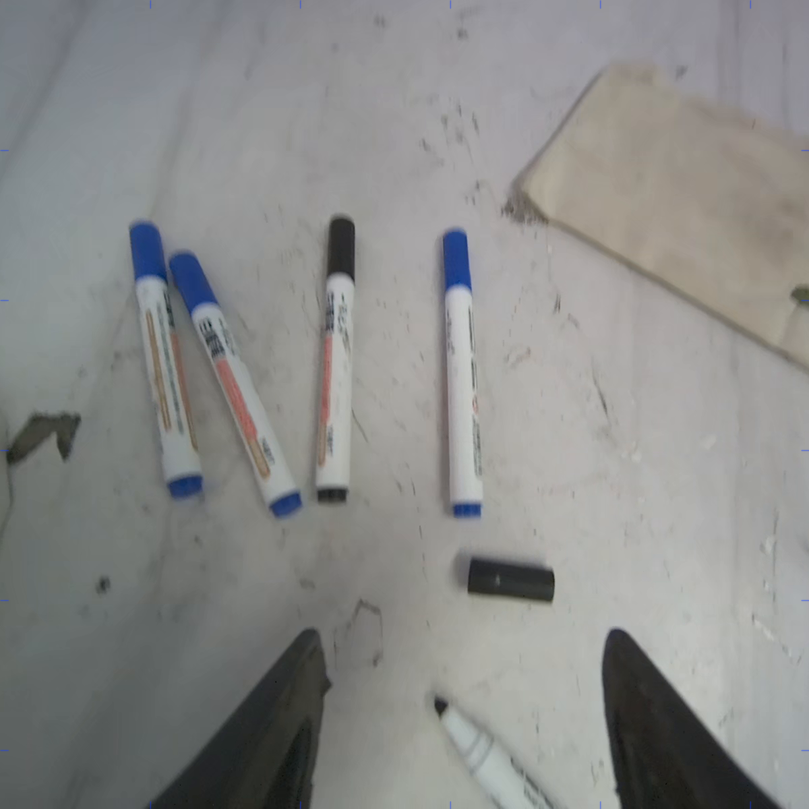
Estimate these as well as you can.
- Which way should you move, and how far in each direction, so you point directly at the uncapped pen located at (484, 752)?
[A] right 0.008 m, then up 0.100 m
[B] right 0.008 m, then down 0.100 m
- B
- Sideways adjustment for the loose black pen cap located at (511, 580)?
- Right 0.019 m
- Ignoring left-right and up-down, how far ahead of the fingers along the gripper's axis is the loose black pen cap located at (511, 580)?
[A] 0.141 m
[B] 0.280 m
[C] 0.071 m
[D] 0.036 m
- C
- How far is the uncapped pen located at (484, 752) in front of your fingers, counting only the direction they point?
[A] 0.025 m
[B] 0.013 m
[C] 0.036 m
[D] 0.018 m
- C
